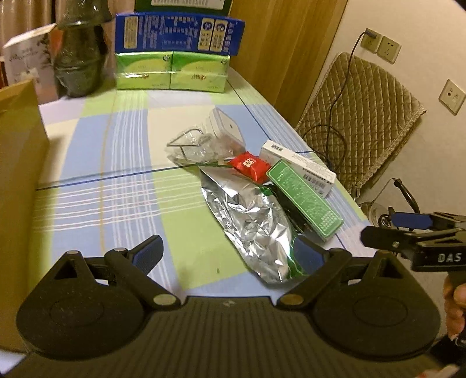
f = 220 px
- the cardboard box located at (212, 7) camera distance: 34 centimeters
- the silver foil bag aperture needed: 7 centimeters
